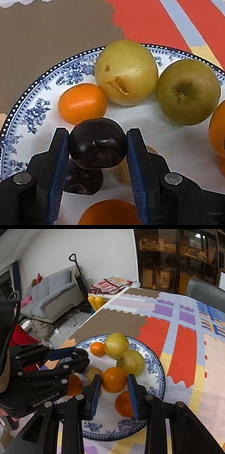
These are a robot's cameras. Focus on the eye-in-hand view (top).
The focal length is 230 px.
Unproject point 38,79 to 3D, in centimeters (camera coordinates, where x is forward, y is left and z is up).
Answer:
(18.3, 6.1, 2.6)

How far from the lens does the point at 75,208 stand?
144mm

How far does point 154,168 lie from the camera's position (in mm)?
92

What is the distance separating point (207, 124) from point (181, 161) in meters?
0.04

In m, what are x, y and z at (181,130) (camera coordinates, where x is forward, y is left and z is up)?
(0.180, -0.055, -0.015)

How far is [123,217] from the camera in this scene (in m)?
0.12

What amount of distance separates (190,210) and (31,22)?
249 millimetres

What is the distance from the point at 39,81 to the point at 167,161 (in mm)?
118

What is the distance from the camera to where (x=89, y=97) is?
159 millimetres

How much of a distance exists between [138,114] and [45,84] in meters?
0.08

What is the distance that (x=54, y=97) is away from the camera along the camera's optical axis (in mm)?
179

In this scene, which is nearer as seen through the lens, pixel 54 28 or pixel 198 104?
pixel 198 104

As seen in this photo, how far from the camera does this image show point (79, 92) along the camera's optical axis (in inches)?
6.26

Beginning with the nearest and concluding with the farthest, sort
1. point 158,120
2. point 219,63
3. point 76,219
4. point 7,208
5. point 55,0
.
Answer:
1. point 7,208
2. point 76,219
3. point 158,120
4. point 219,63
5. point 55,0

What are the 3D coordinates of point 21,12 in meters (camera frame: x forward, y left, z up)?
(0.250, 0.111, 0.119)

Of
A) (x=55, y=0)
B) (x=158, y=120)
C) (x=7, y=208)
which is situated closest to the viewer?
(x=7, y=208)

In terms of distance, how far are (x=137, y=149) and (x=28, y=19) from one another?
0.710ft

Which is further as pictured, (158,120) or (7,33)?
(7,33)

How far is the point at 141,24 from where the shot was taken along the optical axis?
0.25 metres

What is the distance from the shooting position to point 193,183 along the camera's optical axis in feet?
0.26

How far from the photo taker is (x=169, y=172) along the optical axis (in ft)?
0.29

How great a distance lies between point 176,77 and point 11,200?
12.7 cm
